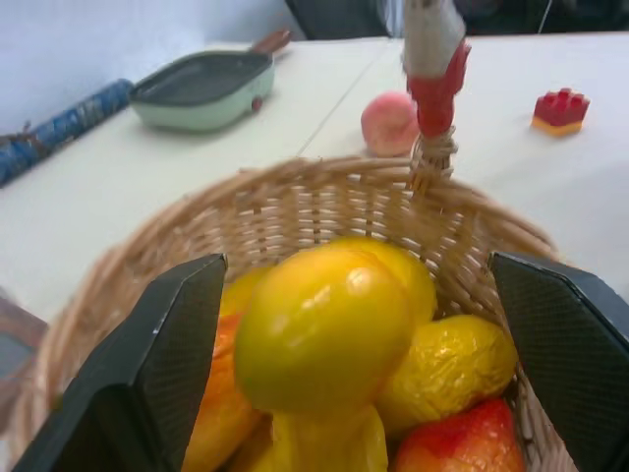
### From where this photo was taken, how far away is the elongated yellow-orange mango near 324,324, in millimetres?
It's about 107 mm away.

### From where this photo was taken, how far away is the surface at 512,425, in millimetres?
It's about 148 mm away.

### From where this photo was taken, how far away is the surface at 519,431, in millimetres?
It's about 150 mm away.

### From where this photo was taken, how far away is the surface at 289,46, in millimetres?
It's about 712 mm away.

